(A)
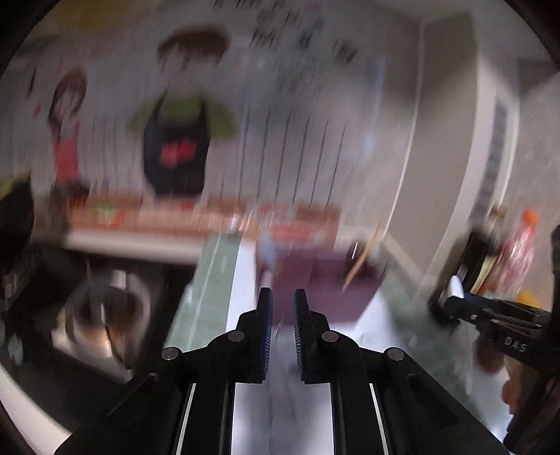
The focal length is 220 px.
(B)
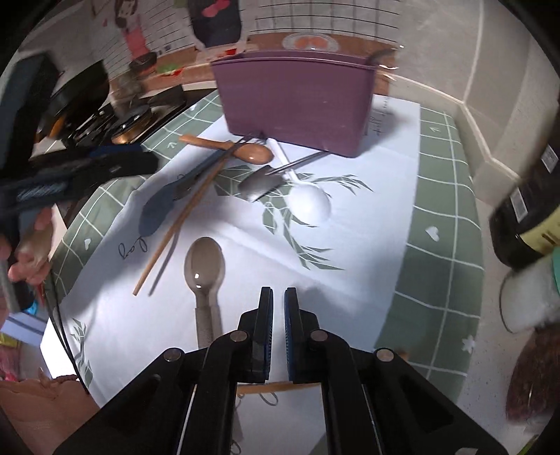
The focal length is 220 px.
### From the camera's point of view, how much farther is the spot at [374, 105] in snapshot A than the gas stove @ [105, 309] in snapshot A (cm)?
16.1

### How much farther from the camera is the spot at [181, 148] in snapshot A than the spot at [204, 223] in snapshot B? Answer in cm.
21.5

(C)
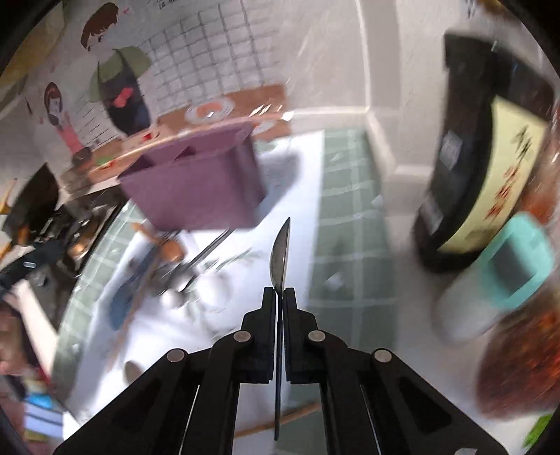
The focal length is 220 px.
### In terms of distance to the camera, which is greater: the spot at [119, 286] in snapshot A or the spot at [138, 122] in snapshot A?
spot at [138, 122] in snapshot A

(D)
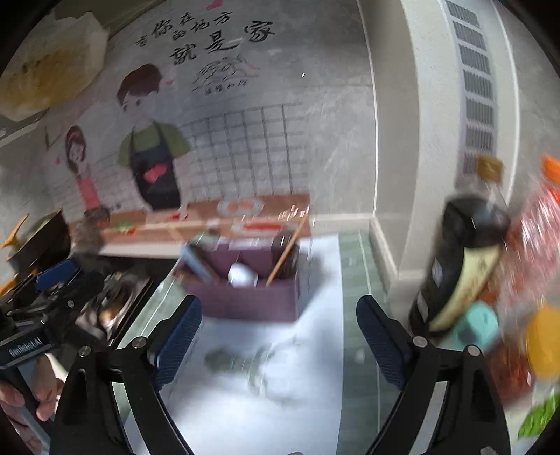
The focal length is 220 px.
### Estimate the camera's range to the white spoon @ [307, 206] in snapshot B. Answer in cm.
19.1

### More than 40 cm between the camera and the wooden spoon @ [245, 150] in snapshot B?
no

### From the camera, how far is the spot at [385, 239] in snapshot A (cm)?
53.9

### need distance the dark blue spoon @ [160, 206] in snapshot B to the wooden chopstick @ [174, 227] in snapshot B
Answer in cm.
4.2

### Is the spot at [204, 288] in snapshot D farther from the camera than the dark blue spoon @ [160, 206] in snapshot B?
yes

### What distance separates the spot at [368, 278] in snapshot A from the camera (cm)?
31.7

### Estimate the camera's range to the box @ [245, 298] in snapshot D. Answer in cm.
29.9

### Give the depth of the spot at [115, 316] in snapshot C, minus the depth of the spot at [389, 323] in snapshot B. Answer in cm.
8.5

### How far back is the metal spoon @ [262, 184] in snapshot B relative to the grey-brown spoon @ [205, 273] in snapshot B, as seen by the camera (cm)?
5.1

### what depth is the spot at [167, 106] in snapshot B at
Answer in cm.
35.9

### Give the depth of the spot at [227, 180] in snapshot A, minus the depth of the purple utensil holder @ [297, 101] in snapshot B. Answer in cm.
26.5

